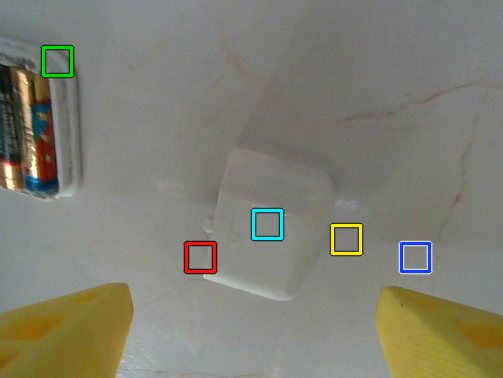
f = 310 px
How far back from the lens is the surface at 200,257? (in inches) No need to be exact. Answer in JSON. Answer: {"value_in": 5}
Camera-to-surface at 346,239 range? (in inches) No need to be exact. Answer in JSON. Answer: {"value_in": 4}
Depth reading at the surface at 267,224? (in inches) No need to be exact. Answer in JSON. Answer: {"value_in": 4}
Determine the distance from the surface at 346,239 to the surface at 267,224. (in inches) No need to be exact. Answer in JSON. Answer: {"value_in": 1}
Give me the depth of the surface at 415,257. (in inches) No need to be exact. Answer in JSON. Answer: {"value_in": 4}
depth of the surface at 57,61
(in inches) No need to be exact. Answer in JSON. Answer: {"value_in": 4}
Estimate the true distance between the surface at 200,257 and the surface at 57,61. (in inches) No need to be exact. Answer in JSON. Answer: {"value_in": 3}
